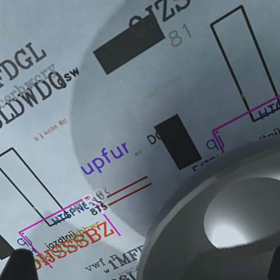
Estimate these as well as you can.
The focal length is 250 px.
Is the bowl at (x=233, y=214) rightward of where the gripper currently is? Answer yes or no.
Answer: yes
